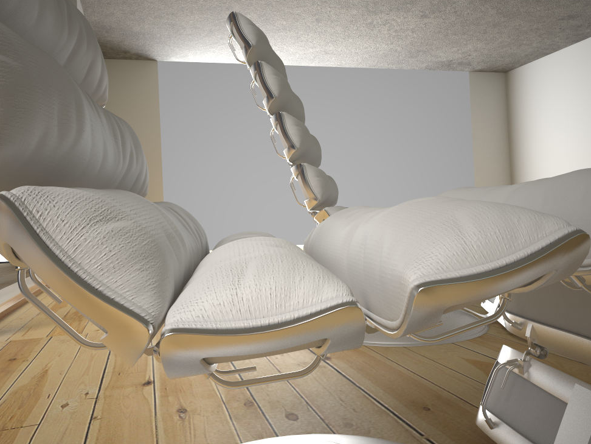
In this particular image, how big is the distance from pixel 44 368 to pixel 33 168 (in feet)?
4.02

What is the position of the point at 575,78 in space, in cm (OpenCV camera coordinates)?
(364, -186, 696)

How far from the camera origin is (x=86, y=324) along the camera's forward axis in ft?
6.76

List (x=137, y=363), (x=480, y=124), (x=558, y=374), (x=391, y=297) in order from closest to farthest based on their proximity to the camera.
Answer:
(x=391, y=297) → (x=558, y=374) → (x=137, y=363) → (x=480, y=124)

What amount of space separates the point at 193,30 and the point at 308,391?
5.37 m

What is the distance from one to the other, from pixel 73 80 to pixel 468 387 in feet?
3.19

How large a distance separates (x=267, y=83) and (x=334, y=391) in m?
0.86

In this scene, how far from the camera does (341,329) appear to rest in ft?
1.09

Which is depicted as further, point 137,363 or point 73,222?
point 137,363

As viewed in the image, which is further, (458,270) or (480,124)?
(480,124)

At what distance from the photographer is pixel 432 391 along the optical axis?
3.61 ft

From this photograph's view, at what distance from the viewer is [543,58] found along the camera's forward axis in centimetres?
749

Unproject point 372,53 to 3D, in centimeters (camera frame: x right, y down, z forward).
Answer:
(100, -218, 696)

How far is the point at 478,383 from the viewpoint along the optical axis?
1.14 metres

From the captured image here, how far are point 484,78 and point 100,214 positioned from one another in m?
8.65

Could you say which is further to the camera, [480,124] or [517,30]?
[480,124]

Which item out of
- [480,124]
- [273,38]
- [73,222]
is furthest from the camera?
[480,124]

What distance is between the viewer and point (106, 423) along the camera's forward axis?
3.32 feet

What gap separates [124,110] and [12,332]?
5.20m

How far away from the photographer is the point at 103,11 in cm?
517

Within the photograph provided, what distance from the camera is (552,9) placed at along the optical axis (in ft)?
18.6

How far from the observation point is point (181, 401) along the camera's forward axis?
3.67 feet

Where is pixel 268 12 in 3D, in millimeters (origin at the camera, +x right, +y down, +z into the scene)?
(-273, -2111, 5392)
